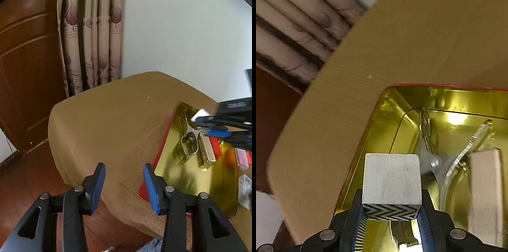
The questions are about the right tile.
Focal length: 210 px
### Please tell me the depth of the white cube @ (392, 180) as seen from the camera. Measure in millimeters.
The white cube @ (392, 180) sits about 102 mm away.

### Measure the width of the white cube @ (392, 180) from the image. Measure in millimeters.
Looks like 29 mm.

